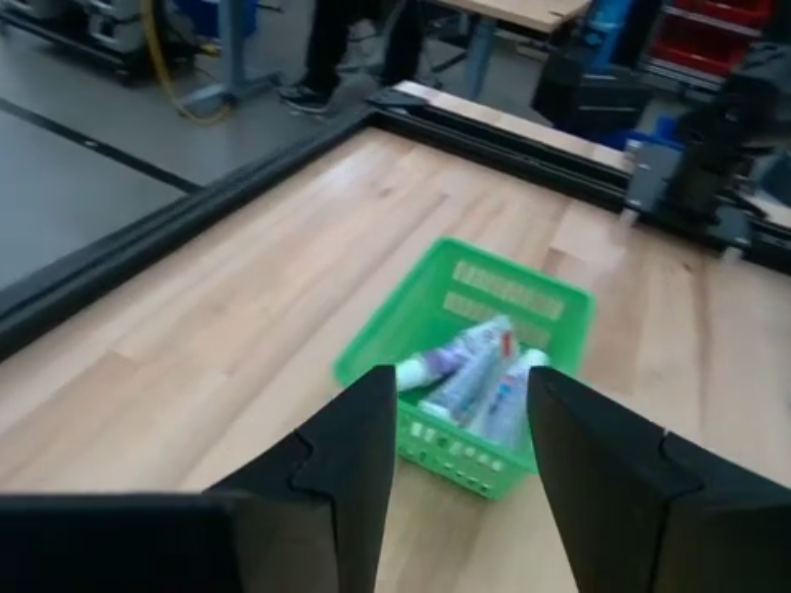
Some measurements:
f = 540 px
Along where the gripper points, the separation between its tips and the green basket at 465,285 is 26 cm.
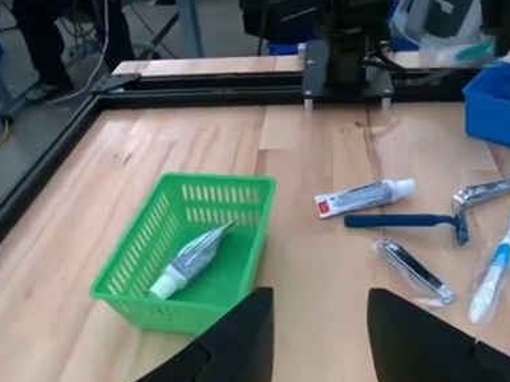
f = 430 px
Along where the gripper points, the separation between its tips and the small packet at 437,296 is 22 cm.
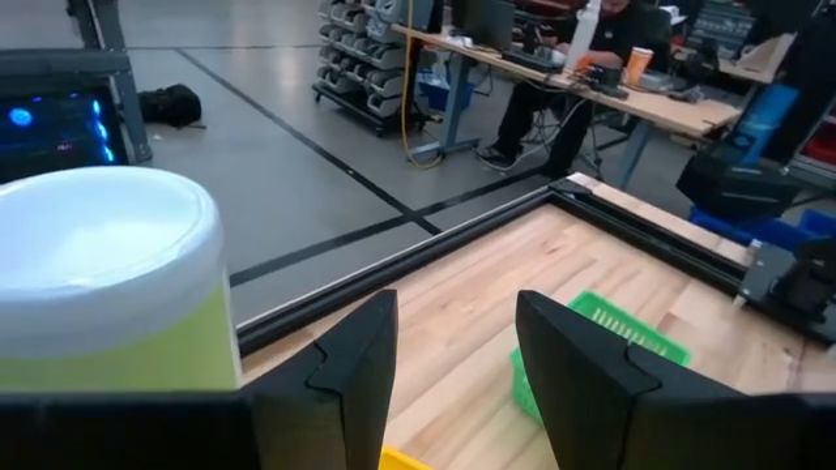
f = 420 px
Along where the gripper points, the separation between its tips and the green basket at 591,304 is 31 cm.
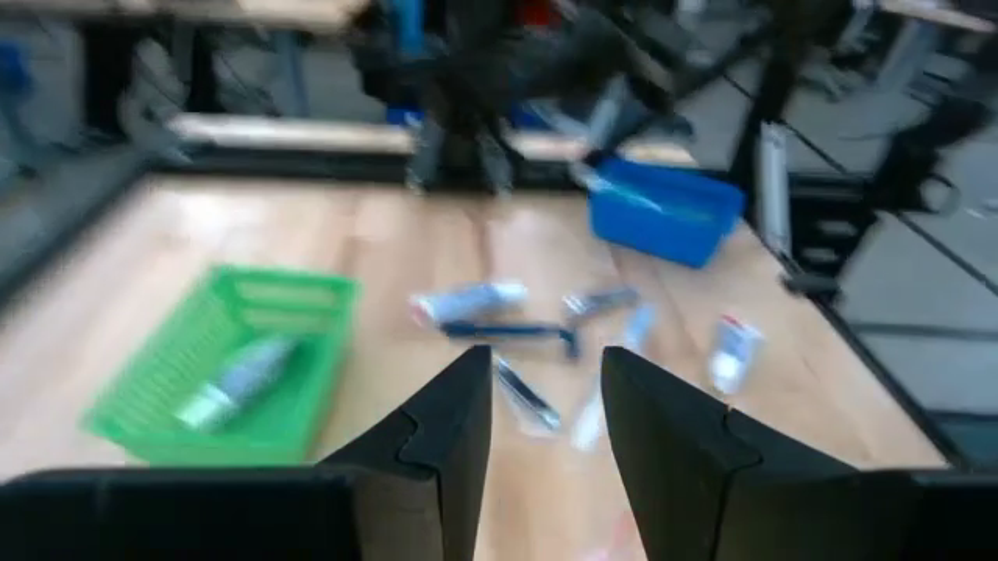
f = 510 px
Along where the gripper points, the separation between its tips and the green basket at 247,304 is 26 cm.
